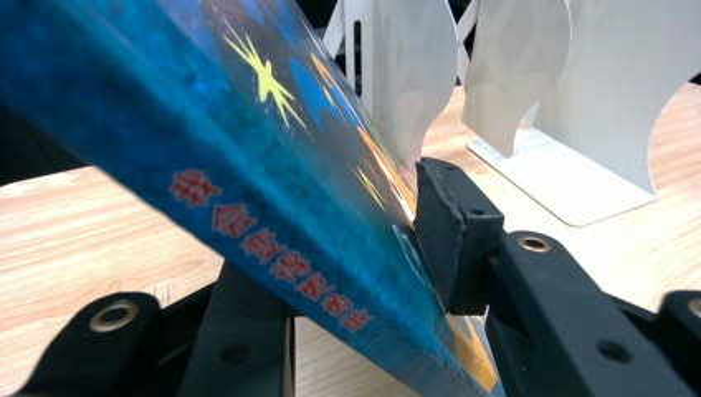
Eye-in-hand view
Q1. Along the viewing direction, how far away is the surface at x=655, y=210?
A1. It's about 27.6 cm away.

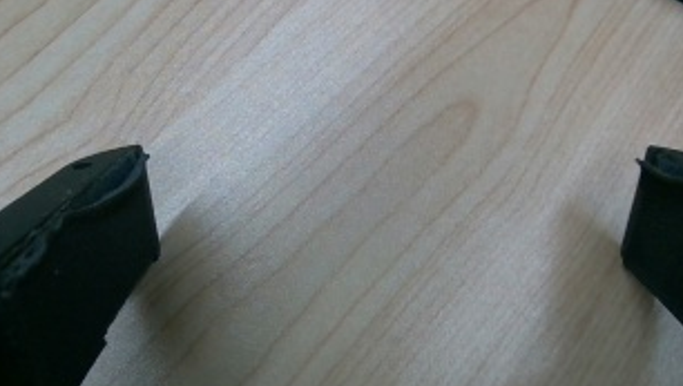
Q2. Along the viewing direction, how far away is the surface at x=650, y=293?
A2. It's about 9.3 cm away.

